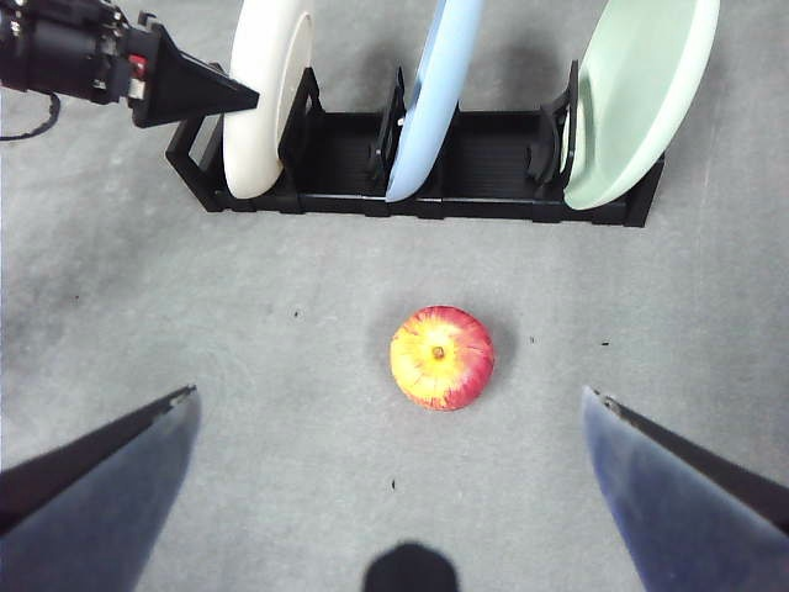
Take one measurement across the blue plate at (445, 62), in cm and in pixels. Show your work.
Real size: about 3.0 cm
Edge pixels: (413, 94), (456, 106)
Size in the image = sqrt((456 - 413)^2 + (106 - 94)^2) = 45 px
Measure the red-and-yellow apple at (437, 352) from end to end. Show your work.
Real size: about 6.8 cm
Edge pixels: (406, 321), (479, 394)
Size in the image = sqrt((479 - 406)^2 + (394 - 321)^2) = 103 px
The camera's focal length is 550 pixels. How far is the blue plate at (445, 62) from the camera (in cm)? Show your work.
Distance from the camera = focal length * real size / size in the image = 550 * 3.0 / 45 = 36.7 cm
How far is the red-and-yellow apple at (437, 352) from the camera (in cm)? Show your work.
Distance from the camera = focal length * real size / size in the image = 550 * 6.8 / 103 = 36.3 cm
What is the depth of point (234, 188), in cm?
44.4
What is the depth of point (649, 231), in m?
0.455
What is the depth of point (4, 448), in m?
0.450
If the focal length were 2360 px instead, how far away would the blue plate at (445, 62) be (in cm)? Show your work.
Distance from the camera = focal length * real size / size in the image = 2360 * 3.0 / 45 = 157.3 cm
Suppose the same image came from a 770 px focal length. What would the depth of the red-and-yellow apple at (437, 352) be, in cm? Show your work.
Distance from the camera = focal length * real size / size in the image = 770 * 6.8 / 103 = 50.8 cm
